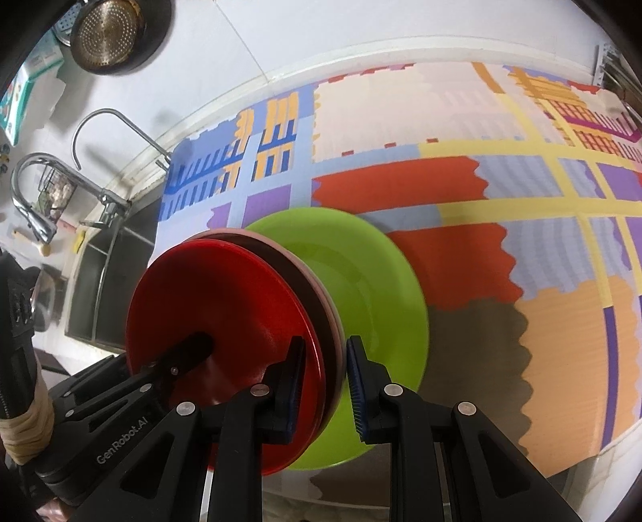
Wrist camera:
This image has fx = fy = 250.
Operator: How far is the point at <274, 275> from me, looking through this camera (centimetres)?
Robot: It's about 10.0 cm away.
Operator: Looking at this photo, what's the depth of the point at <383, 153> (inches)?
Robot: Close to 9.3 in.
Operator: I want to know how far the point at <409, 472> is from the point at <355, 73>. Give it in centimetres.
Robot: Roughly 45.5 cm.
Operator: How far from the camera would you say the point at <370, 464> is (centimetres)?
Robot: It's 14.6 cm away.
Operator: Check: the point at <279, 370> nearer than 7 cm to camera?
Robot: No
